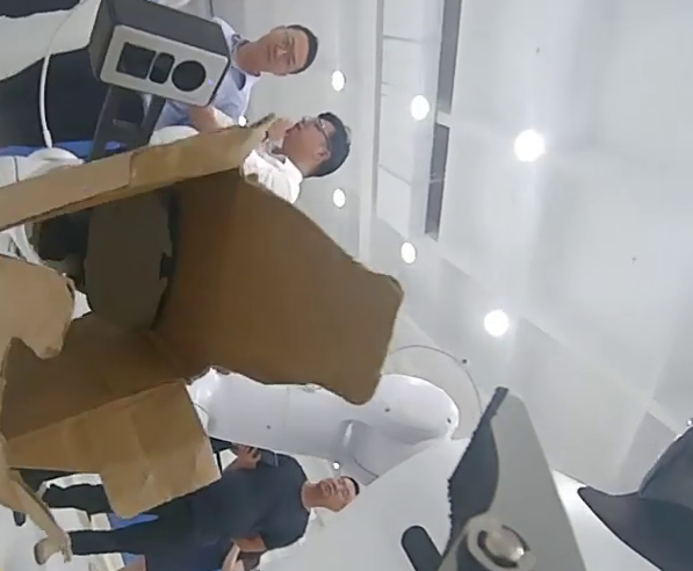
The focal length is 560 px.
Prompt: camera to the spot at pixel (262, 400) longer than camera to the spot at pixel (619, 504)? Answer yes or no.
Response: yes

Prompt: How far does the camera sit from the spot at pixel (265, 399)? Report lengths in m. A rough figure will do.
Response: 0.65

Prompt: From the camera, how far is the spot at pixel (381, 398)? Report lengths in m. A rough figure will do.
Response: 0.66

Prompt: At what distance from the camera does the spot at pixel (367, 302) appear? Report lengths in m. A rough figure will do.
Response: 0.15

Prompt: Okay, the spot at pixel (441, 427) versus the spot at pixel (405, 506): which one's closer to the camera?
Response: spot at pixel (405, 506)

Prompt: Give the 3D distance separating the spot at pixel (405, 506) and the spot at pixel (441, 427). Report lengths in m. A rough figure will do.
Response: 0.17

